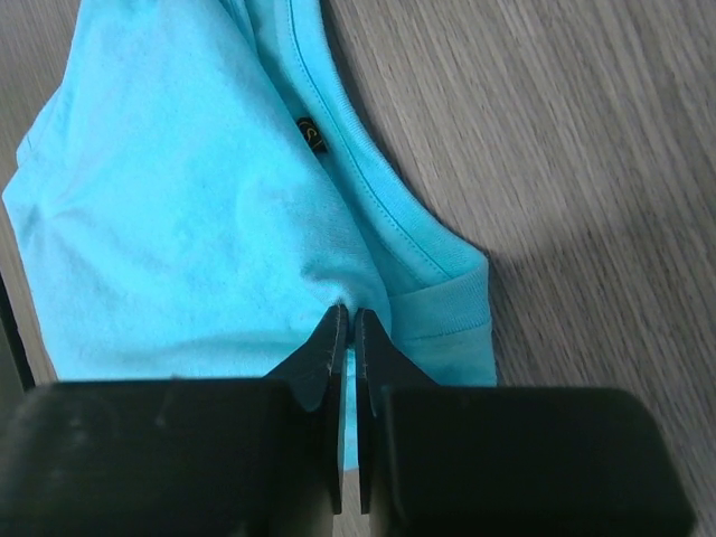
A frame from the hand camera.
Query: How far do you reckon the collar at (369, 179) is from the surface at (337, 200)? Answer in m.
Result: Roughly 0.015 m.
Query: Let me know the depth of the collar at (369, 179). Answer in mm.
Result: Roughly 163 mm.
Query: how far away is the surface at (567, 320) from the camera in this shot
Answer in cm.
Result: Roughly 14.1 cm.
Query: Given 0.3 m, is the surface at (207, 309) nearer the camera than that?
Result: Yes.
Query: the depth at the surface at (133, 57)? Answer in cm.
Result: Roughly 19.9 cm.
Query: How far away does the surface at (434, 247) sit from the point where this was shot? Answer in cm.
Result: Roughly 15.6 cm.
